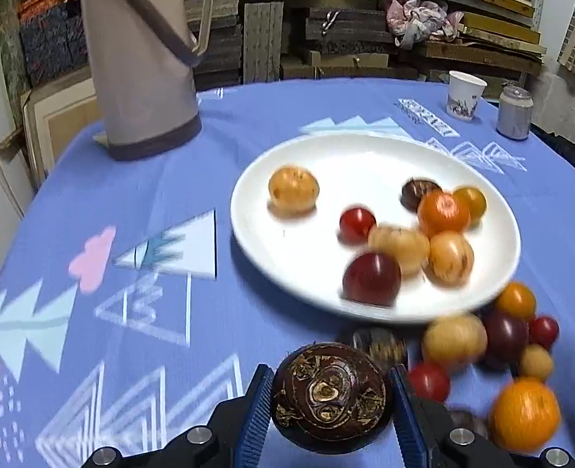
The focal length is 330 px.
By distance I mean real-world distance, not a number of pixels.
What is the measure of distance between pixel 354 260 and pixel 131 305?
18.0cm

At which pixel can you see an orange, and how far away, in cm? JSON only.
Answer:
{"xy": [524, 413], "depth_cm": 12.5}

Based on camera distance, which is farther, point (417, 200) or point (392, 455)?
point (417, 200)

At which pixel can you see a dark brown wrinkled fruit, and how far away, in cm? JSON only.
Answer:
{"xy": [331, 397], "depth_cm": 9.4}

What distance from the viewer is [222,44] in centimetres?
122.4

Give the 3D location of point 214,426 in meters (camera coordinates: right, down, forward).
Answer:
(-0.022, 0.052, 0.080)

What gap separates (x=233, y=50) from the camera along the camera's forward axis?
1254mm

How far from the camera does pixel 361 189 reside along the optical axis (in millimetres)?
334

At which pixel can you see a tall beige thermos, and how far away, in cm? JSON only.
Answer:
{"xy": [143, 47], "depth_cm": 35.4}

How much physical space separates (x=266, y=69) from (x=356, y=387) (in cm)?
147.6

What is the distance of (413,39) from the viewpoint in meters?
1.16

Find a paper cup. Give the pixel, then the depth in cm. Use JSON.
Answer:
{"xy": [462, 96], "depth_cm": 50.5}

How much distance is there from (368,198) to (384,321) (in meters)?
0.15

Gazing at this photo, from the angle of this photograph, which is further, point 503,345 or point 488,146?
point 488,146

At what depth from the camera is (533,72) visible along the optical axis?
4.005 ft

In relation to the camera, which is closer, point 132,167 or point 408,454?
point 408,454

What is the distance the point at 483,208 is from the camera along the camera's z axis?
268mm

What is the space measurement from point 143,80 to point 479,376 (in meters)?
0.49

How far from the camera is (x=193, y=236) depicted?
0.30m

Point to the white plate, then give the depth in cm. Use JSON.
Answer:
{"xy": [277, 246], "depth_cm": 26.9}

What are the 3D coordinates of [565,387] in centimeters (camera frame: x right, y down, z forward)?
(20.4, 10.6, 16.0)

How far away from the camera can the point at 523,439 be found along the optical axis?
0.388ft

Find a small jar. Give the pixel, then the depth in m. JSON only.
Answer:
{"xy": [514, 112], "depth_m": 0.453}
